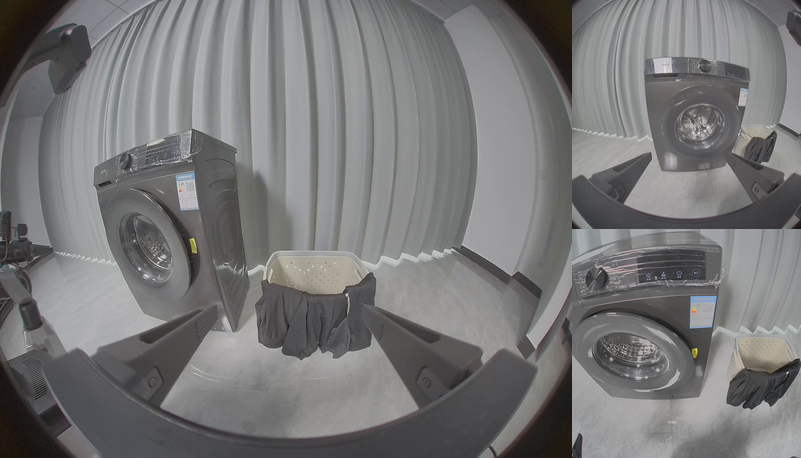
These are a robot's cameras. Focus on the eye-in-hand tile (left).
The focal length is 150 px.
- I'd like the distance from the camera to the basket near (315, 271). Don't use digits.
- Seventy-two centimetres.
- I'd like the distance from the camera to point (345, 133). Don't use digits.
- Eighty-seven centimetres.
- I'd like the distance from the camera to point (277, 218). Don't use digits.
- One hundred one centimetres.
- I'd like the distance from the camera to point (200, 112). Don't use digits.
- Seventy-four centimetres.
